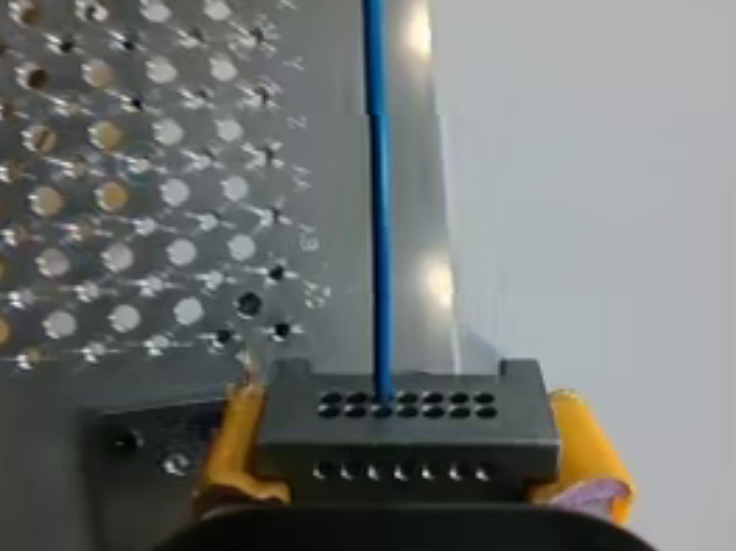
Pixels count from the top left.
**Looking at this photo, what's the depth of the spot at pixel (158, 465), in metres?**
0.279 m

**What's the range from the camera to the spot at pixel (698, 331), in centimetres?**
34.1 cm

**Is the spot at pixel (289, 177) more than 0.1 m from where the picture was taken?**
yes

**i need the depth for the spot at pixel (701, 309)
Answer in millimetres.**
340 mm

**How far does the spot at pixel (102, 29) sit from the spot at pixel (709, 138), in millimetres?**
229 mm

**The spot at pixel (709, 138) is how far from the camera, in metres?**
0.333 m

